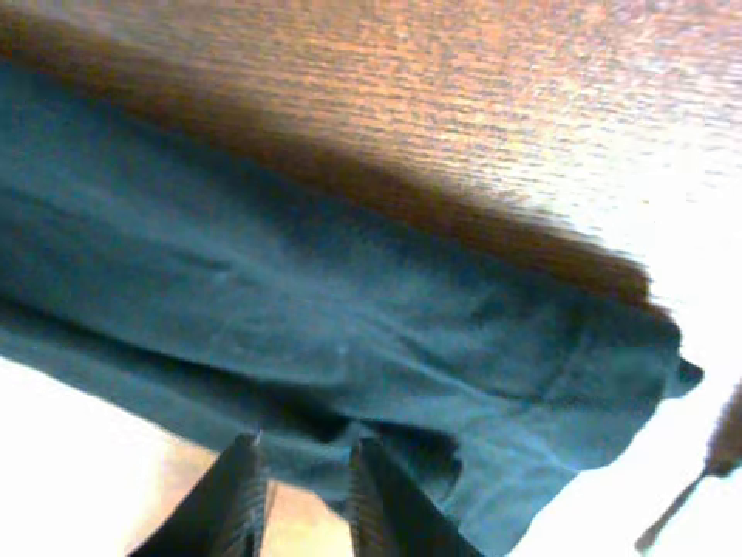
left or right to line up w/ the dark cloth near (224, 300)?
For the dark cloth near (224, 300), it's left.
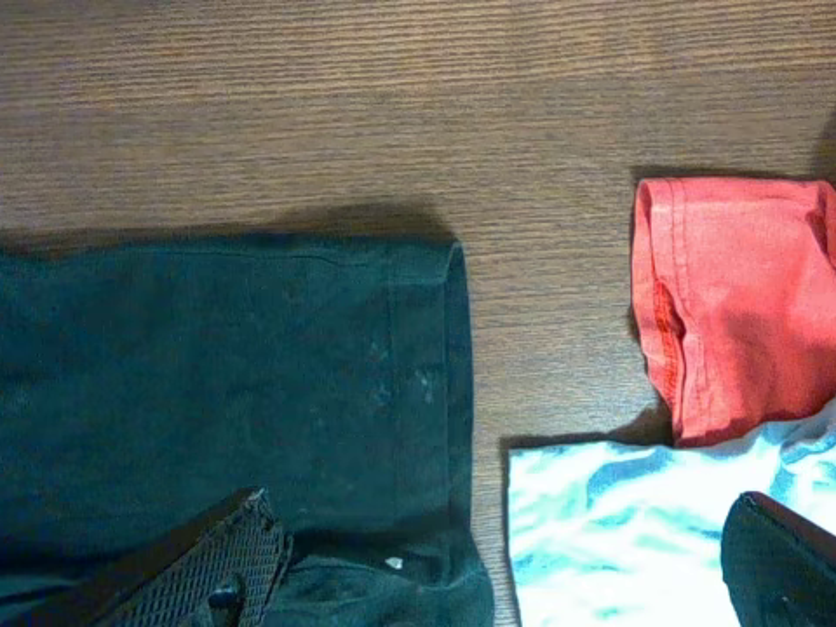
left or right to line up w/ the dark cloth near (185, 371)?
For the dark cloth near (185, 371), it's left.
